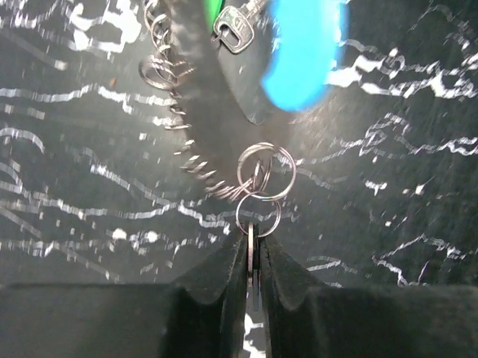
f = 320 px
The horizontal offset in the image from the tool tip to the silver key is 1.3 cm left.
Only counting the approach direction, the silver key is forward of the fingertip plane by 12.4 cm.
